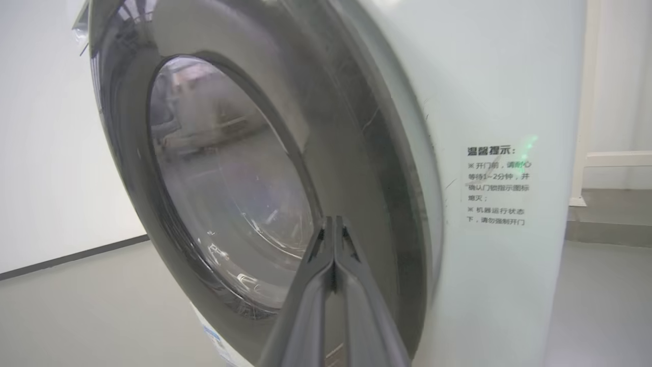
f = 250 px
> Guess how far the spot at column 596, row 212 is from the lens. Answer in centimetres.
The spot at column 596, row 212 appears at a camera distance of 77.4 centimetres.
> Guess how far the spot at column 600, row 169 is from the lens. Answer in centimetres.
Seen from the camera, the spot at column 600, row 169 lies at a depth of 81.4 centimetres.
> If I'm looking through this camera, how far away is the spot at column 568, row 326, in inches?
The distance from the camera to the spot at column 568, row 326 is 20.6 inches.
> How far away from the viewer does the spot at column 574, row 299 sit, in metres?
The spot at column 574, row 299 appears at a camera distance of 0.582 metres.
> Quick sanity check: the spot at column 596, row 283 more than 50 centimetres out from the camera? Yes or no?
Yes
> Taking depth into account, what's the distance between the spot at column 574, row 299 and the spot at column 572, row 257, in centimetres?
A straight line from the spot at column 574, row 299 to the spot at column 572, row 257 would be 18.4 centimetres long.
